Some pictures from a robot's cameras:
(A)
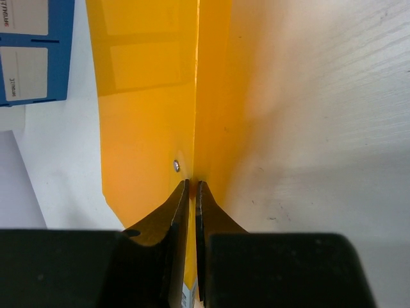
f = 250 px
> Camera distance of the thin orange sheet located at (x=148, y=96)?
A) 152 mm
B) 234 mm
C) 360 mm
B
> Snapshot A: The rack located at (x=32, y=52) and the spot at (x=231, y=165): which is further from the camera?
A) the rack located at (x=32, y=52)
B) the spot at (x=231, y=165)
A
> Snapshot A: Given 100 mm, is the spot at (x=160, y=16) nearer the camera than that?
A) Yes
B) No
B
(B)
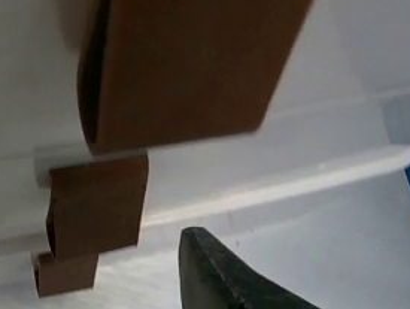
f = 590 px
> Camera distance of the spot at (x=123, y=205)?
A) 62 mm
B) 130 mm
B
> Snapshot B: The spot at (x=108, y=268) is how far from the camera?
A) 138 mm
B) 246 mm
B
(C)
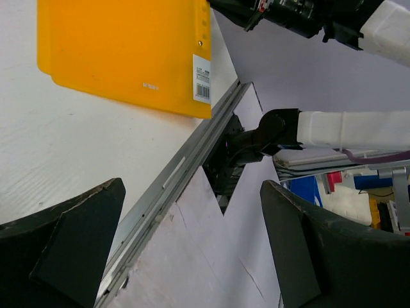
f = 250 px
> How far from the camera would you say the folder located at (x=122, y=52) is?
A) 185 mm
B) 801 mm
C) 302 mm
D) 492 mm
C
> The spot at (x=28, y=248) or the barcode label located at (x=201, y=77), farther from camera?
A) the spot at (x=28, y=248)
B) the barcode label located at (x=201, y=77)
B
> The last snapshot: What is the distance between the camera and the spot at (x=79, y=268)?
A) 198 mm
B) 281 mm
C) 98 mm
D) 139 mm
C
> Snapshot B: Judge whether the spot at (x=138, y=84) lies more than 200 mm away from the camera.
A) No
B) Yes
A
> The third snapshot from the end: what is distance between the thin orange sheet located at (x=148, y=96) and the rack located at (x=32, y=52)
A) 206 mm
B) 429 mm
A
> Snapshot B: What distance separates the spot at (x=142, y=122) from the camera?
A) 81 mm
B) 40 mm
A
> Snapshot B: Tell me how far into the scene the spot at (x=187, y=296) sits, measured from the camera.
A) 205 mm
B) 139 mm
B
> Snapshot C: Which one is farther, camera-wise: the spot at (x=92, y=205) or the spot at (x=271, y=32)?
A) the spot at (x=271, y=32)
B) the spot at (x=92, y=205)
A
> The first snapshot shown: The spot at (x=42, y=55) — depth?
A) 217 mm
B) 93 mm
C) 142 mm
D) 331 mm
D
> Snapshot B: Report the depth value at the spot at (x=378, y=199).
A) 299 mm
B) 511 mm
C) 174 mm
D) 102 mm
A
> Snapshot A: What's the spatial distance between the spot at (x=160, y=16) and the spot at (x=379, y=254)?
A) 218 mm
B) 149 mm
A
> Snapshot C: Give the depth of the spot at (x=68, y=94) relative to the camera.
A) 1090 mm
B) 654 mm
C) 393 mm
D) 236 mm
D
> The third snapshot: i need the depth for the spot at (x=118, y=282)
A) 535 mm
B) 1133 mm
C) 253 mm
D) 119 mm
C
